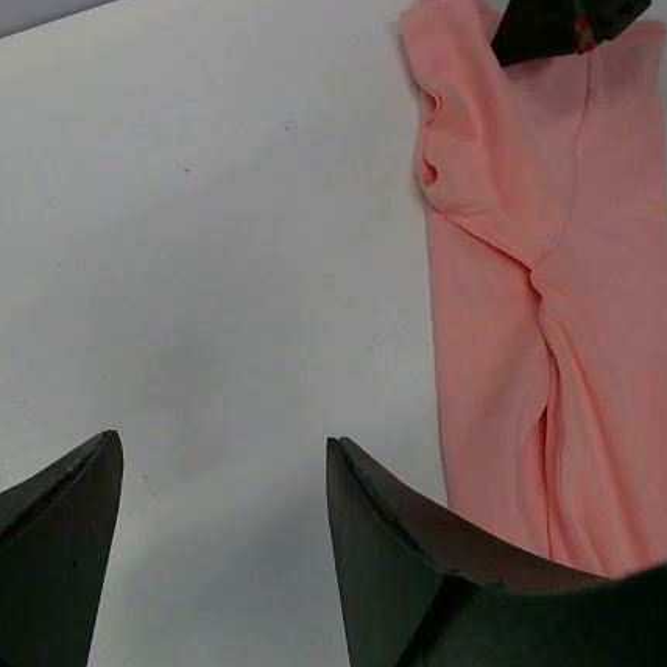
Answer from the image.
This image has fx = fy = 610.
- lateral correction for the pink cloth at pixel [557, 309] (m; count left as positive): -0.218
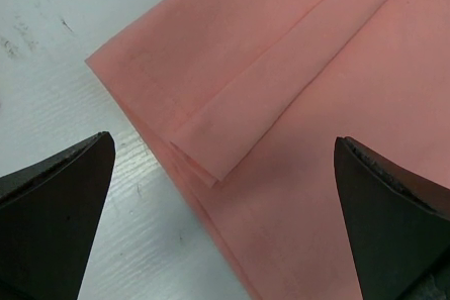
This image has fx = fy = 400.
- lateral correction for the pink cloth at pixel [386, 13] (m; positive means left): -0.108
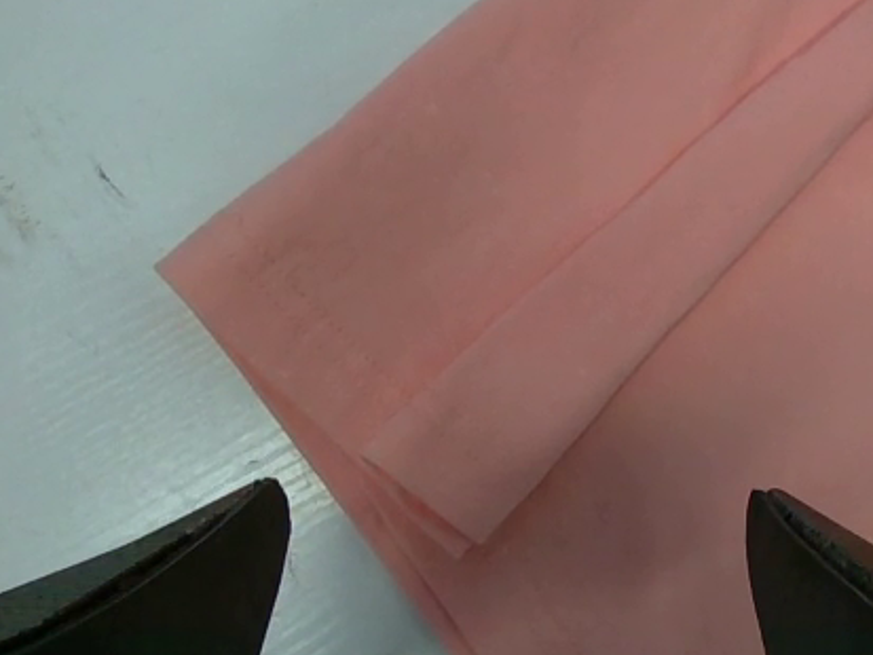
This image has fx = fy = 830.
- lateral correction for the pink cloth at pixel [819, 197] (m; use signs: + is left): -0.087
